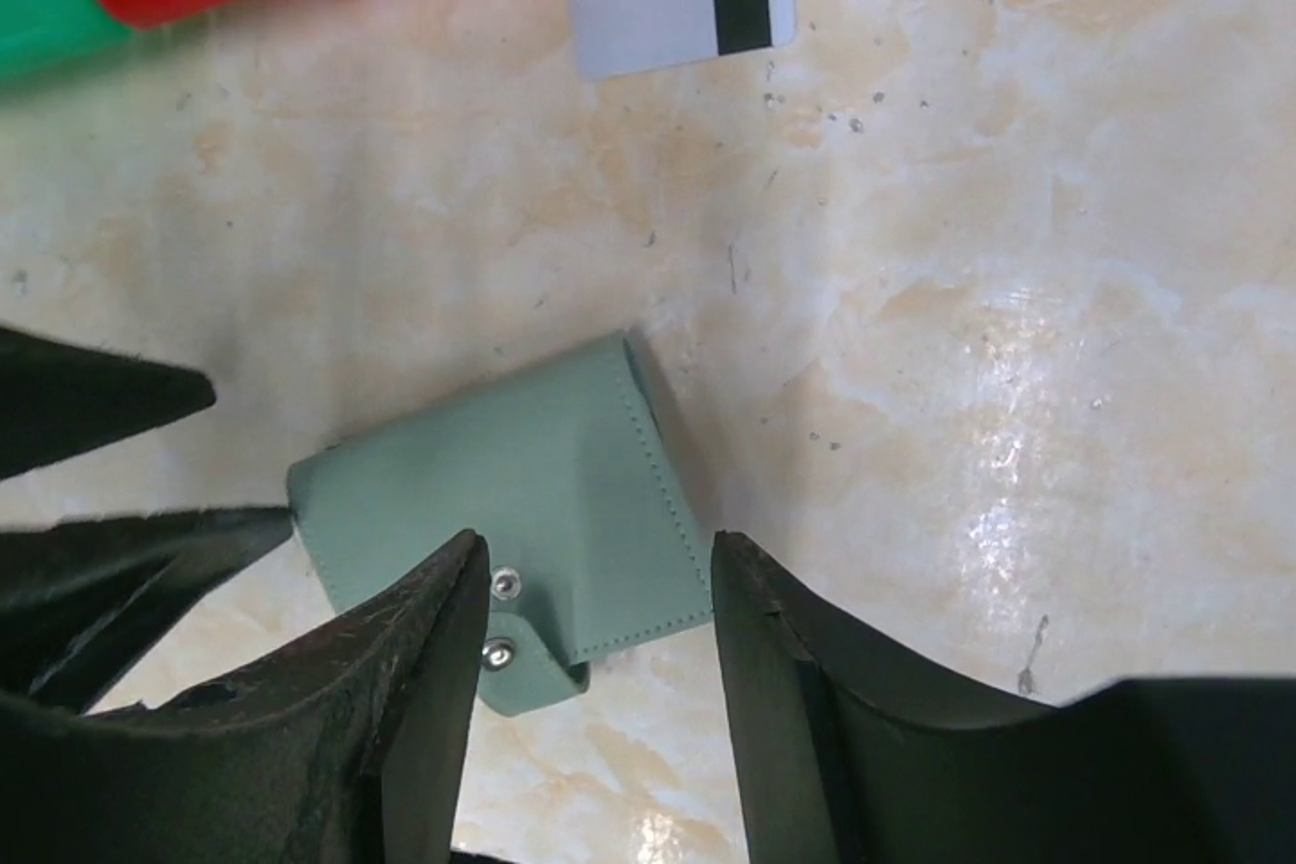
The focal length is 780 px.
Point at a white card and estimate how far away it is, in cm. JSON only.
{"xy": [636, 35], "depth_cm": 18.9}
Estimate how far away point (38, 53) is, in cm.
19.6
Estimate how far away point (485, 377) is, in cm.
21.4
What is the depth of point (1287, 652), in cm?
17.7
